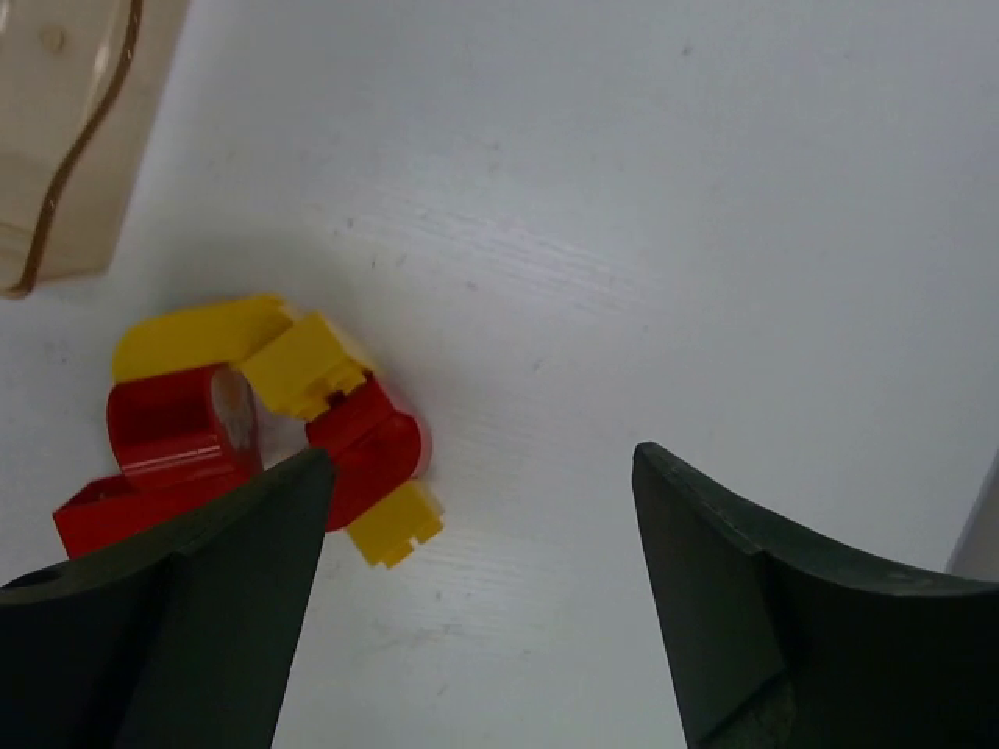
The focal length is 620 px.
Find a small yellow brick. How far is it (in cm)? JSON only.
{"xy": [408, 515], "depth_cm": 23.7}
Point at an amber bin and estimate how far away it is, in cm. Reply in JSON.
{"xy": [85, 66], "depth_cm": 22.2}
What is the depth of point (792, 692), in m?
0.072
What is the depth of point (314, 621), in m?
0.285
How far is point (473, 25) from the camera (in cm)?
24.9
